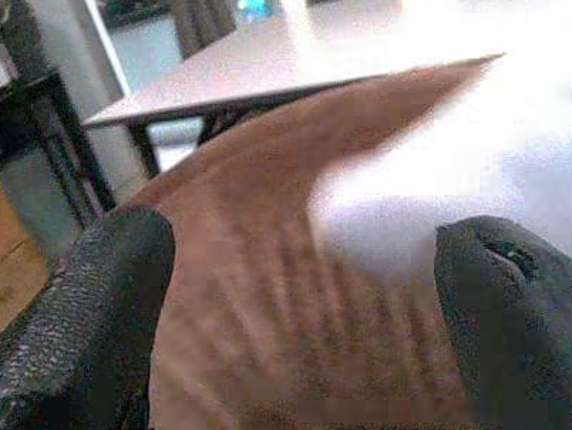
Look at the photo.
please estimate depth for the point at (x=339, y=292)
Report lengths in cm. Answer: approximately 63.8 cm
please estimate depth for the point at (x=202, y=315)
Report lengths in cm. Answer: approximately 63.5 cm
please estimate depth for the point at (x=216, y=124)
Report lengths in cm. Answer: approximately 101.6 cm
please estimate depth for the point at (x=433, y=352)
Report lengths in cm. Answer: approximately 62.3 cm
please estimate depth for the point at (x=352, y=134)
Report lengths in cm. Answer: approximately 64.8 cm
